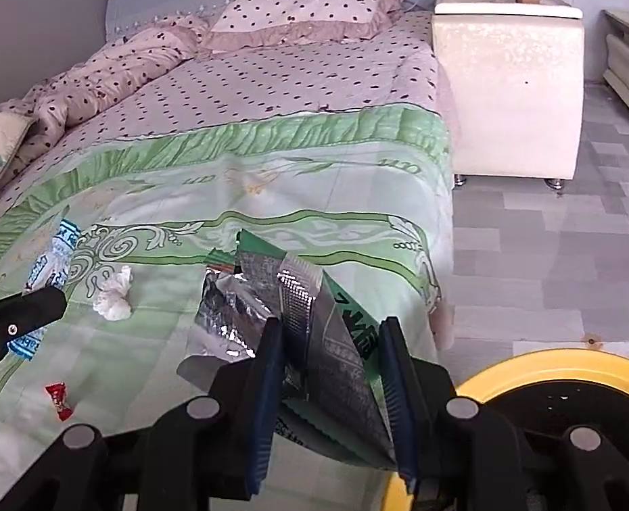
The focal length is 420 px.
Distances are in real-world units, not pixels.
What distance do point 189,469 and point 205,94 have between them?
1.312 metres

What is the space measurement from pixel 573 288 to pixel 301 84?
35.59 inches

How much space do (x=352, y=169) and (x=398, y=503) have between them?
483 mm

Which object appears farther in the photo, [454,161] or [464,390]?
[454,161]

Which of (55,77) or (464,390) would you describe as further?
(55,77)

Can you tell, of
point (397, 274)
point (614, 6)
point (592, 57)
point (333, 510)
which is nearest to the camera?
point (333, 510)

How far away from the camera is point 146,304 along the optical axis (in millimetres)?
494

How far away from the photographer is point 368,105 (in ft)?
2.659

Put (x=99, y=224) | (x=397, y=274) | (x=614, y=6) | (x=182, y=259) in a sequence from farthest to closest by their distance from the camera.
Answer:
(x=614, y=6) → (x=99, y=224) → (x=182, y=259) → (x=397, y=274)

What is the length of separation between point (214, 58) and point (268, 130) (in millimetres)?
990

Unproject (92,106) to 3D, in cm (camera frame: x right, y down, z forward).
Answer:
(-82.2, -53.0, 130.2)

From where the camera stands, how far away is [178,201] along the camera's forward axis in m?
0.680

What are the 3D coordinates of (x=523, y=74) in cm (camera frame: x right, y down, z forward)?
(59.6, -51.2, 100.0)

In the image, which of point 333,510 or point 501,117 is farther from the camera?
point 501,117

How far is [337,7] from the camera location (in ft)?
4.566

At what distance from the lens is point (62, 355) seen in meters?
0.449

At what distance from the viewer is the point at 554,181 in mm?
1219

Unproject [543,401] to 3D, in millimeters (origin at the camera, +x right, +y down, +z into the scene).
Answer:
(201, 134, 314)

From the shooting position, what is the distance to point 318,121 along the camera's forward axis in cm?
78.6

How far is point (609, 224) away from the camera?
1.047 metres

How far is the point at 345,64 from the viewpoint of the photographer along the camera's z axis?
1121mm

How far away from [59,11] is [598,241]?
283.6 cm
